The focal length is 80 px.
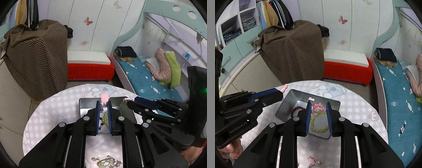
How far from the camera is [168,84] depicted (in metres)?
1.001

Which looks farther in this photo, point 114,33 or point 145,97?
point 114,33

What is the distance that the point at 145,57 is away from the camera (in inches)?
54.66

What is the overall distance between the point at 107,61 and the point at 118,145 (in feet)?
3.402

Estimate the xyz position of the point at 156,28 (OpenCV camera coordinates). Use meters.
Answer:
(1.032, -1.077, 1.023)

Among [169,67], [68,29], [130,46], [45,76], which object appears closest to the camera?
[45,76]

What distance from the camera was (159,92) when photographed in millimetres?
881

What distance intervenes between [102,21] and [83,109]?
1164 mm

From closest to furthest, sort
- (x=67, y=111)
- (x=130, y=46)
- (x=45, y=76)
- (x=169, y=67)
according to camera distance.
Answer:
(x=67, y=111) < (x=45, y=76) < (x=169, y=67) < (x=130, y=46)

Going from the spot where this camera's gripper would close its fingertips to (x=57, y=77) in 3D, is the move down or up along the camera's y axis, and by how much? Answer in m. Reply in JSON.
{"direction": "up", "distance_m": 0.078}

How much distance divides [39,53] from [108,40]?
1.058m

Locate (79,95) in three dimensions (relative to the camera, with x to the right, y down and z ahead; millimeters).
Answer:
(-88, 43, 275)

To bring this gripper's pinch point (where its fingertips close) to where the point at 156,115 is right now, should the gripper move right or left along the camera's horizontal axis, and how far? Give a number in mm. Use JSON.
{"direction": "right", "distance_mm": 79}

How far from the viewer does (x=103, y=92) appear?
31.2 cm

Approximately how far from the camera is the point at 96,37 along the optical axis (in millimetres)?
1072

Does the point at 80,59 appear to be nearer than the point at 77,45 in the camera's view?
Yes

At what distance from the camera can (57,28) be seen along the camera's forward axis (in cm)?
46.8

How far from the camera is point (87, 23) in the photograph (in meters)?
0.860

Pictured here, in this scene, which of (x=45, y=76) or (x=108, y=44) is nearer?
(x=45, y=76)

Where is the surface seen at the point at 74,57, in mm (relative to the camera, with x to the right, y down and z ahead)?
(-402, -353, 988)

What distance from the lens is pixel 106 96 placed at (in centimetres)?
13.8

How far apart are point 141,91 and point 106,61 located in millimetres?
615

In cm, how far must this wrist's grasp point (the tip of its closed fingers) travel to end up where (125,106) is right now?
13.2

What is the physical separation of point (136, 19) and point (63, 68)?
132.0 centimetres

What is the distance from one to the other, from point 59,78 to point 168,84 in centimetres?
154.8

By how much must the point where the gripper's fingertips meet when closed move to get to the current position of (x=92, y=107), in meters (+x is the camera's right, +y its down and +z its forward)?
(-0.036, 0.041, 0.111)

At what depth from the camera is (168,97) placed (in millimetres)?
863
